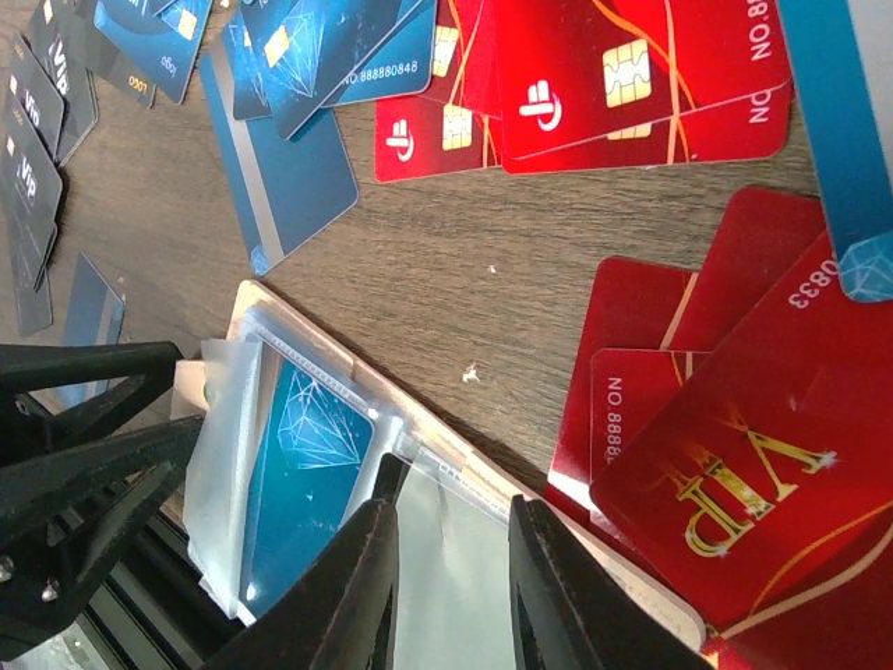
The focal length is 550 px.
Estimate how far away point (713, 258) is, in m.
0.098
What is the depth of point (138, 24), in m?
0.218
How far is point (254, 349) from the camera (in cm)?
16.1
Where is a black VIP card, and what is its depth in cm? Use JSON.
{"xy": [32, 87], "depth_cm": 29.0}
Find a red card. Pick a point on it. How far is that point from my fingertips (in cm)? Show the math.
Where the fingertips would meet: at (452, 531), depth ~ 9.5 cm
Red card: at (590, 69), depth ~ 10.7 cm
Ahead = object depth - fingertip depth = 10.7 - 9.5 = 1.2 cm
Right of the fingertips ~ 2.8 cm
Down from the fingertips ~ -8.7 cm
Straight-line distance = sqrt(ahead**2 + right**2 + down**2) = sqrt(1.2**2 + 2.8**2 + (-8.7)**2) = 9.2 cm
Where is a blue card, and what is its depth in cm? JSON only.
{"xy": [839, 38], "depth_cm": 8.3}
